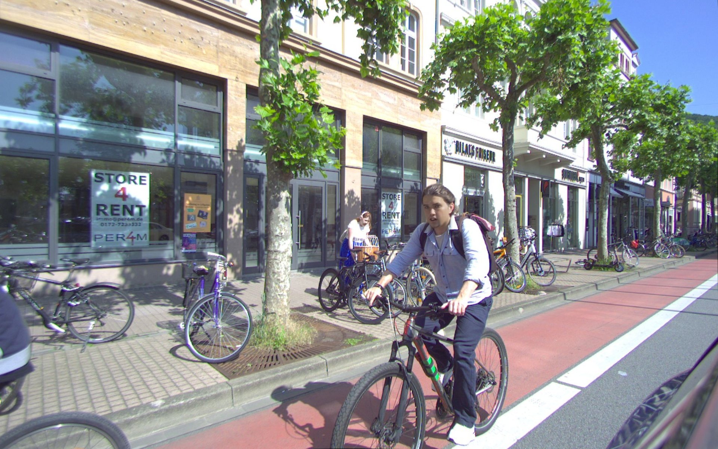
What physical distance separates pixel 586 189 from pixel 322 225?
21.1m

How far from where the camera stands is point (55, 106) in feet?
22.2

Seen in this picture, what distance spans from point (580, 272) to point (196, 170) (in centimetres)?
1102

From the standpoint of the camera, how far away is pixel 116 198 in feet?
24.4

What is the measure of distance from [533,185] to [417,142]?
977 centimetres

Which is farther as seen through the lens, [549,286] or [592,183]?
[592,183]

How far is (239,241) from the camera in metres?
17.5

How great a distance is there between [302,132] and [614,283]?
9.94 metres

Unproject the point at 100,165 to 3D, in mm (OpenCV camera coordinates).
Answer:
(-4961, -1020, 7267)

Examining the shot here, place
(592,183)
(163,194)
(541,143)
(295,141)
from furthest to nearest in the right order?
(592,183) > (541,143) > (163,194) > (295,141)

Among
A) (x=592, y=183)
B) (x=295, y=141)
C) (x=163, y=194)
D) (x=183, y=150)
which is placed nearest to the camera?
(x=295, y=141)

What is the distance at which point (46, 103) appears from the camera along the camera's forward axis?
676 centimetres

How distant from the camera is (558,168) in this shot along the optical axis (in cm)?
2129

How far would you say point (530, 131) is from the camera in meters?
17.0

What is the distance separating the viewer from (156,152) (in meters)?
7.88

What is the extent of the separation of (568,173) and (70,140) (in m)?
23.8

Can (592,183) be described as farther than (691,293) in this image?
Yes

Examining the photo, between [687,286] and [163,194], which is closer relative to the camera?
[687,286]

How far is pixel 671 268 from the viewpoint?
13759mm

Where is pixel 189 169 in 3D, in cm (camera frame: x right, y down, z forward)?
(-370, -109, 832)

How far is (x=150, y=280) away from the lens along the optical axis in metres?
7.75

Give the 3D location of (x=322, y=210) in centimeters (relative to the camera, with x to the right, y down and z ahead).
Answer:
(-90, -26, 1071)

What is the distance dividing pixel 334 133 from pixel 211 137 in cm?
505
